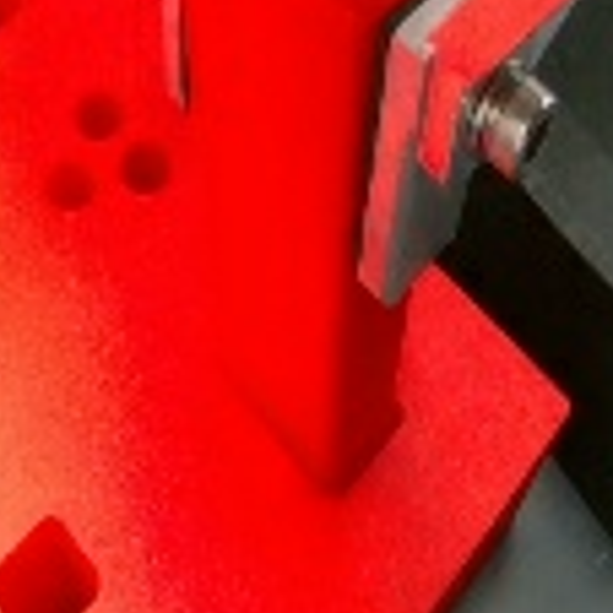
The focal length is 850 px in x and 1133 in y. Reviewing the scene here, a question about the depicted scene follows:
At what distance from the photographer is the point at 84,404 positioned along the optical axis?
0.197 metres

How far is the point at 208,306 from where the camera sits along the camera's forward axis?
21.2 centimetres

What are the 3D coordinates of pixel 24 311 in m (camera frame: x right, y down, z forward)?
(-0.070, 0.001, 0.206)

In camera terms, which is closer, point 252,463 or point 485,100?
point 485,100

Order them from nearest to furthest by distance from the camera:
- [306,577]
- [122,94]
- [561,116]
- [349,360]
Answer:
[349,360], [306,577], [122,94], [561,116]

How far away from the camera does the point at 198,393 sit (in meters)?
0.201

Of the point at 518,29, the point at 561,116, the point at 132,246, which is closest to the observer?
the point at 518,29

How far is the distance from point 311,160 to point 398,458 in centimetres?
8.5

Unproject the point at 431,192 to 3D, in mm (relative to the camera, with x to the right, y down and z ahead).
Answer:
(18, -12, 125)

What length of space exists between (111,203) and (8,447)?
0.189 feet

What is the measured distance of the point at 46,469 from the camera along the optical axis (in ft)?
0.619

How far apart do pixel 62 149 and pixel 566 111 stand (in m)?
0.180

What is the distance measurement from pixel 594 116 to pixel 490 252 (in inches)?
3.36

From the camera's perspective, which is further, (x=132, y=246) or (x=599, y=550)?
(x=599, y=550)

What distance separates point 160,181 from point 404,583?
0.109 m

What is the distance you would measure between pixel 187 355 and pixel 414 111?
10.8 cm

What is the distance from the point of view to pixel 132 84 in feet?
0.796

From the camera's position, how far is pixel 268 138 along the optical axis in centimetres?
13.4

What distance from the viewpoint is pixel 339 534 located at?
19.0 centimetres

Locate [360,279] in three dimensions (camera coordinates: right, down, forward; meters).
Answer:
(0.008, -0.003, 0.133)

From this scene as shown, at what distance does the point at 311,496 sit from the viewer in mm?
193

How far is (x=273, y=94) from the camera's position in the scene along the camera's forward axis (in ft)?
0.420

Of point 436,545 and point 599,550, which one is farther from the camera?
point 599,550
